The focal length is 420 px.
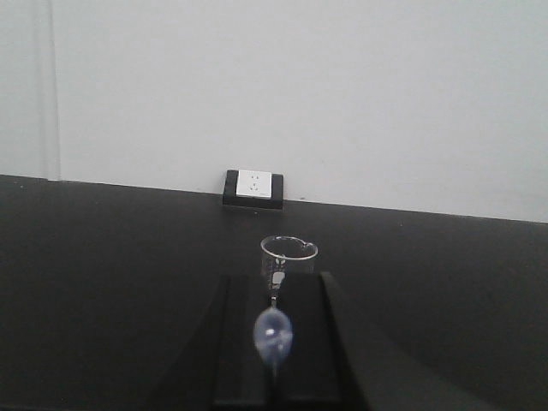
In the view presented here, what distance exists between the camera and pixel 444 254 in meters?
0.83

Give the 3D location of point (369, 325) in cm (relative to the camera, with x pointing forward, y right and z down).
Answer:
(9.2, 2.1, 2.9)

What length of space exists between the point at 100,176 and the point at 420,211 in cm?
82.0

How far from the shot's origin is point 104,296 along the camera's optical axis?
56.3 centimetres

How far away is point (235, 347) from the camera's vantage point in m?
0.09

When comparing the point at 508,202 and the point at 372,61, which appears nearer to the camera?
the point at 372,61

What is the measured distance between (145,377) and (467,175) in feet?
3.04

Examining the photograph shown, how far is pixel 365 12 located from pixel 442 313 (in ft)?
2.28

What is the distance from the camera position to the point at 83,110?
1020 millimetres

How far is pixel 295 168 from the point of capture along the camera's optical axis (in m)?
1.07

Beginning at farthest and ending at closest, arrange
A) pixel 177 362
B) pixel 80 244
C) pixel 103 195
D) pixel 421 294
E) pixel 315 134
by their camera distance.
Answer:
pixel 315 134, pixel 103 195, pixel 80 244, pixel 421 294, pixel 177 362

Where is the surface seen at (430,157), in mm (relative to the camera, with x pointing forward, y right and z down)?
(1063, 395, -87)

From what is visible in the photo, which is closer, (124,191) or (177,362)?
(177,362)

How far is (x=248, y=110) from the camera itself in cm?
102.8

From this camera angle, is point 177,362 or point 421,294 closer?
point 177,362

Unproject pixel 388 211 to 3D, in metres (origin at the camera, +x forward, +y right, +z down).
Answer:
(1.067, 0.292, 0.051)

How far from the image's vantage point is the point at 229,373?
0.08 meters

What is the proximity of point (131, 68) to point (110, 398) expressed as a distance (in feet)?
2.60

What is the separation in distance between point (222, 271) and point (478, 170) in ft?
2.45

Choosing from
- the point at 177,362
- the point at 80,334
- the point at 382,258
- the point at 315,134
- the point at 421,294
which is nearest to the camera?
the point at 177,362

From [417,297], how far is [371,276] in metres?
0.08

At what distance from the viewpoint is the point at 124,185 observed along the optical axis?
3.507 feet

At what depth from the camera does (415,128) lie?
3.424 feet
